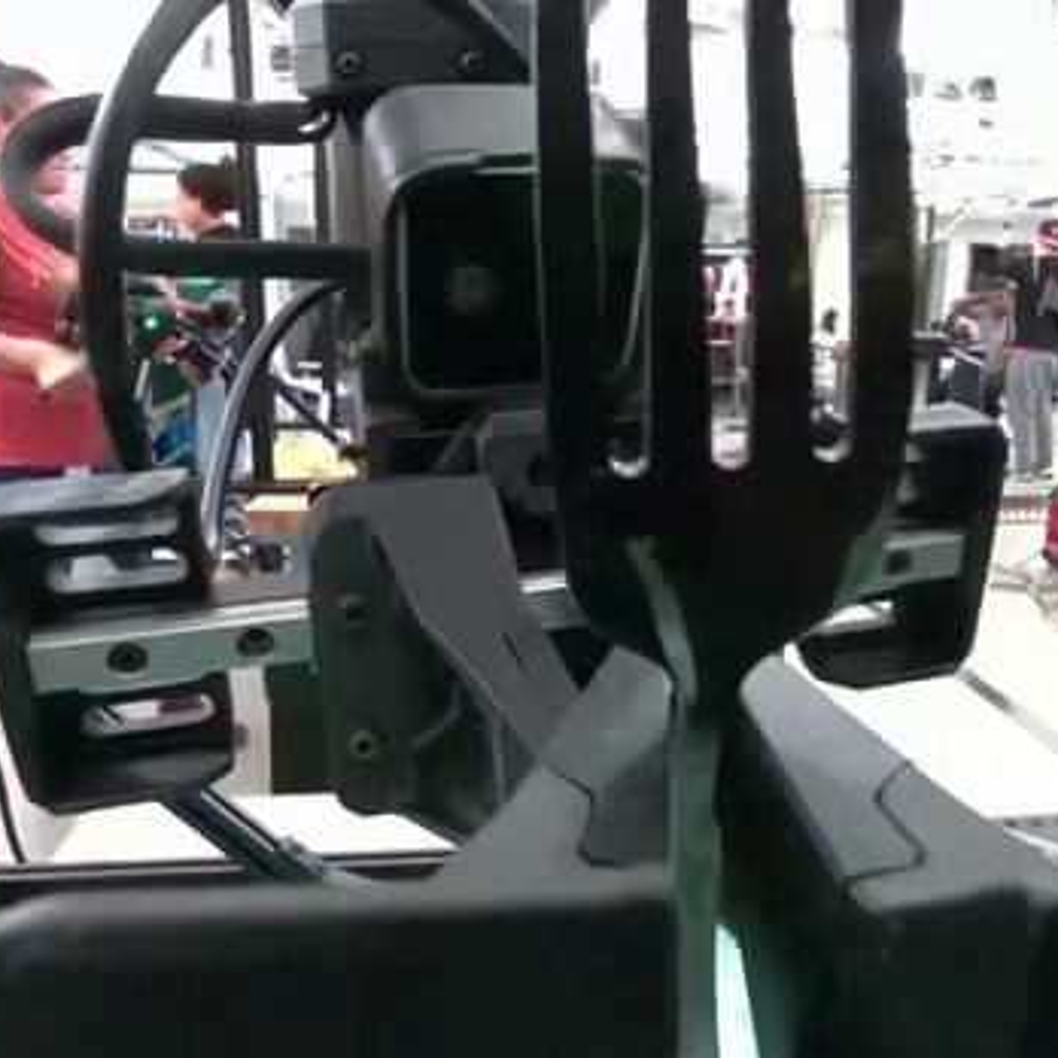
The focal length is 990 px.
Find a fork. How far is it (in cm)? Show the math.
Position in the image: (715, 551)
Opposite edges: (565, 548), (884, 541)
Apparent size = √((884 - 565)² + (548 - 541)²) = 319 px
Actual size ≈ 2.7 cm
Distance = focal length × actual size / apparent size = 990 × 2.7 / 319 = 8.4 cm
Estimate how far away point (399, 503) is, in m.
0.158
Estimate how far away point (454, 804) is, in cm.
16.7
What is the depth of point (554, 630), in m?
0.160
